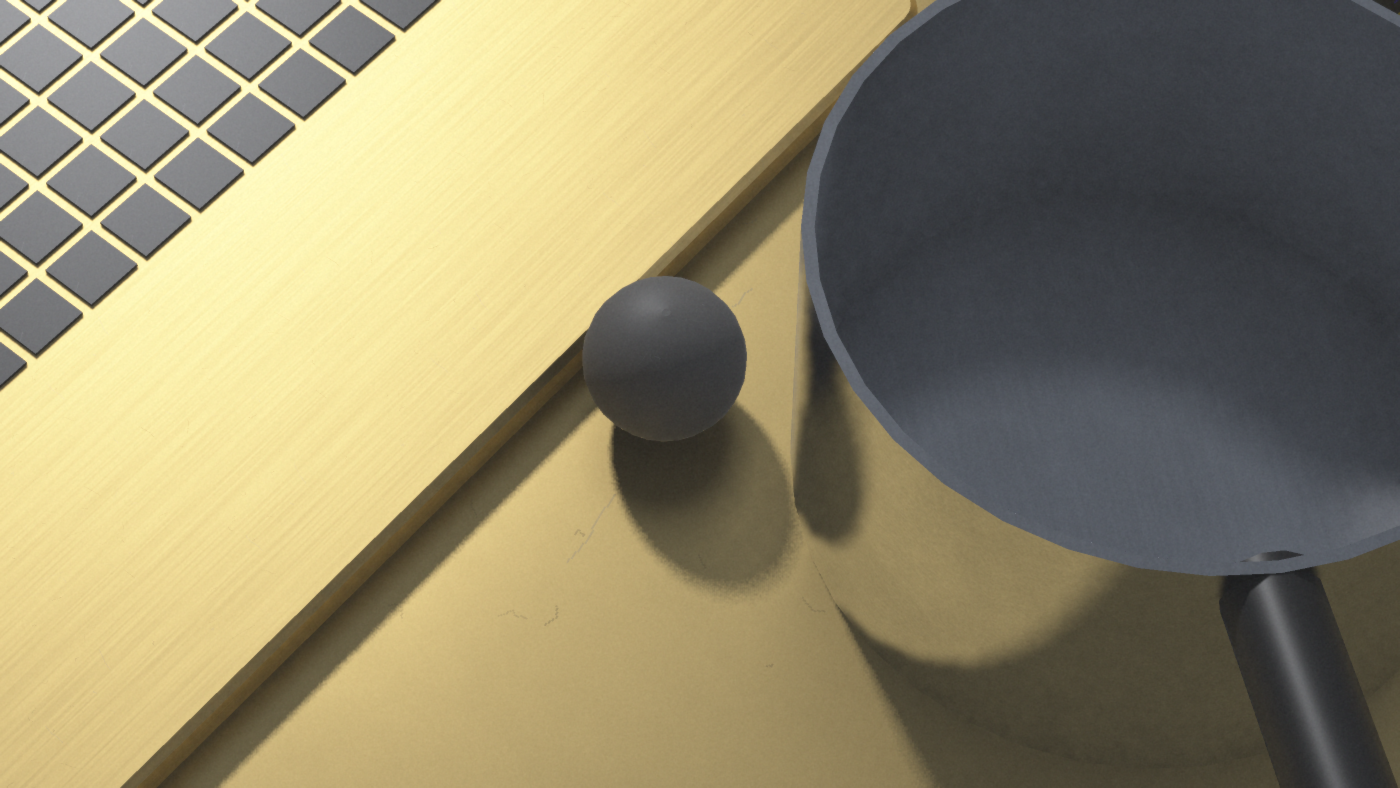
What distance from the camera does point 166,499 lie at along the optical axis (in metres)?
0.766

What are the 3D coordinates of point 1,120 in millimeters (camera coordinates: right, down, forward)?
(-178, -70, 824)

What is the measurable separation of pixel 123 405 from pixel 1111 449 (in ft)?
0.787

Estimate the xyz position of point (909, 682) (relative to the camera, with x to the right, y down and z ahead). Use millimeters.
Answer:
(49, 68, 758)

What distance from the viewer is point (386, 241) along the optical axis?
2.652 ft

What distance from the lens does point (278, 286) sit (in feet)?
2.625

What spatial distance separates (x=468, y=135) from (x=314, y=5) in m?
0.059

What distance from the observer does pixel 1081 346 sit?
0.807m

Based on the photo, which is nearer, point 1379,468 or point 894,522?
point 894,522

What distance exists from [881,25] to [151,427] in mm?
220

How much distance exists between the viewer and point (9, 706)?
73.6 cm

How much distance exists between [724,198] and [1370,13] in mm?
169

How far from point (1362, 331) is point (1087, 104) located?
0.090m

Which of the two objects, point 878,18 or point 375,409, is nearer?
point 375,409

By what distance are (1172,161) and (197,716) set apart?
0.281 metres

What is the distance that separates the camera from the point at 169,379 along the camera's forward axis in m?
0.784

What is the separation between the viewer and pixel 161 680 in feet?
2.429

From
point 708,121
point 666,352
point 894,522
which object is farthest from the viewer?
point 708,121

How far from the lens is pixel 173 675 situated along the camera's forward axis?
2.431 ft

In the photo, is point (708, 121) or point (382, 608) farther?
point (708, 121)

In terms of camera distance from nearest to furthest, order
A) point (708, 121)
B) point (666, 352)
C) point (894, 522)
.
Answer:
point (894, 522) → point (666, 352) → point (708, 121)

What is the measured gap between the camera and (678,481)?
0.787 meters

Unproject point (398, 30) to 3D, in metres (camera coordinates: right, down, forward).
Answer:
(-0.079, -0.095, 0.845)
